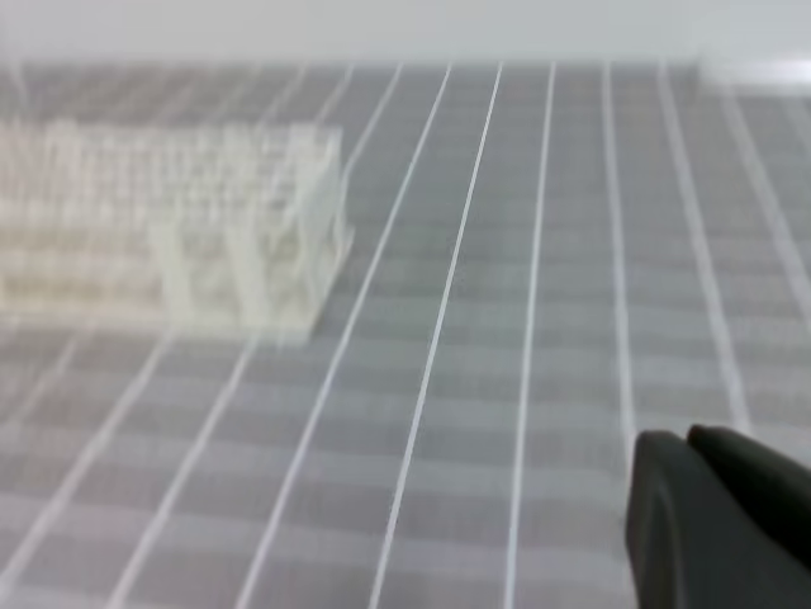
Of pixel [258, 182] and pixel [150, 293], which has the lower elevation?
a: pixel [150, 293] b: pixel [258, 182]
a

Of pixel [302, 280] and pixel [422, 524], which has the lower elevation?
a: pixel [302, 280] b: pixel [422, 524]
b

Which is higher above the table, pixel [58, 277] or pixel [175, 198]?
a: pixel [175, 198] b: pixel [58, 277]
a

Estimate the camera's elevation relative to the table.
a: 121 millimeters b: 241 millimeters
b

